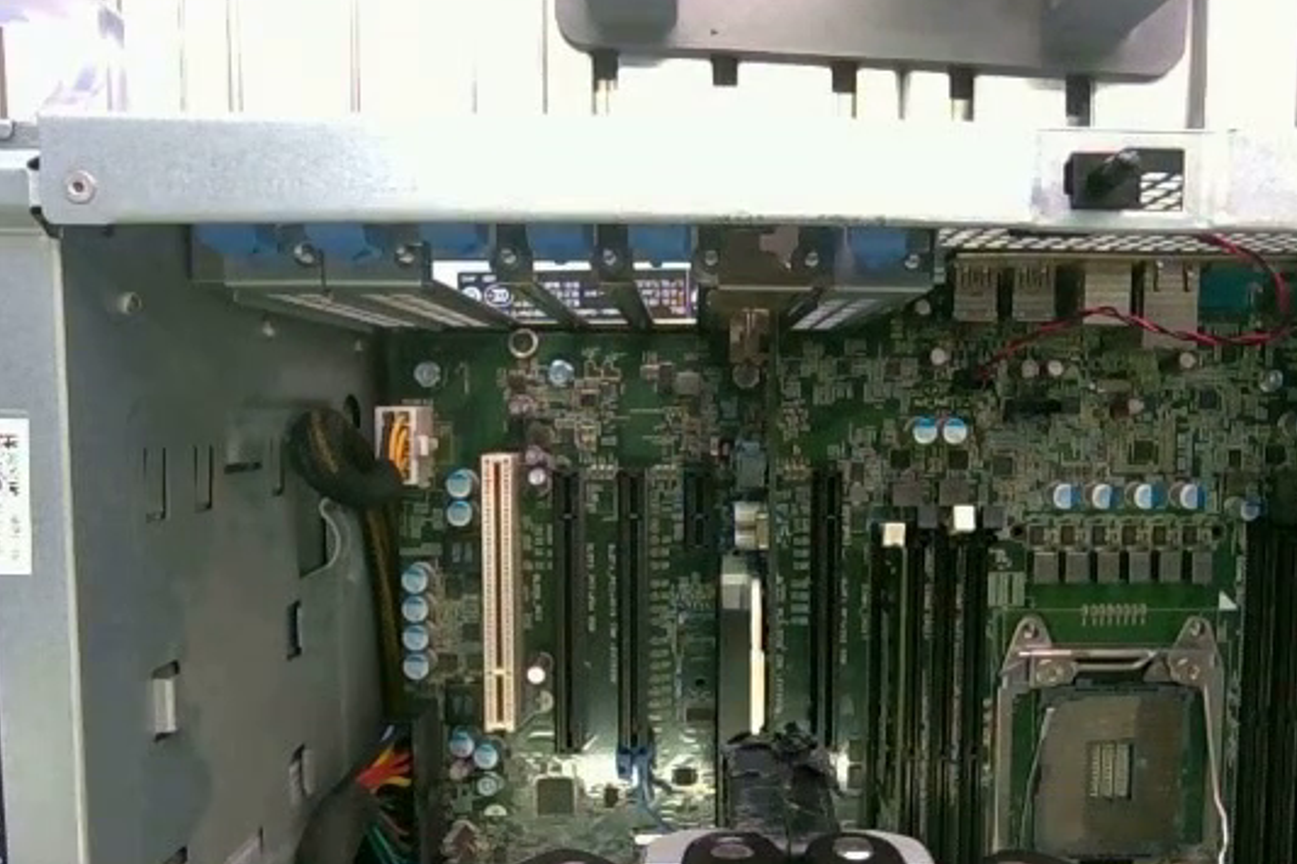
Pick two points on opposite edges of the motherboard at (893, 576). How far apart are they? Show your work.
Real span ≈ 27.5 cm
Edge pixels: (401, 565), (1250, 584)
Span in the image = √((1250 − 401)² + (584 − 565)²) = 849 px
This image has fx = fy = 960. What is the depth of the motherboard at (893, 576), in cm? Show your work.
Depth = focal length × real span / span in the image = 960 × 27.5 / 849 = 31.1 cm
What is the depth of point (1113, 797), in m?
0.315
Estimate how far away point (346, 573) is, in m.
0.282
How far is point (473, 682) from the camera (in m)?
0.306
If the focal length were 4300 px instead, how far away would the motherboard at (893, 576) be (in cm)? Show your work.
Depth = focal length × real span / span in the image = 4300 × 27.5 / 849 = 139.3 cm
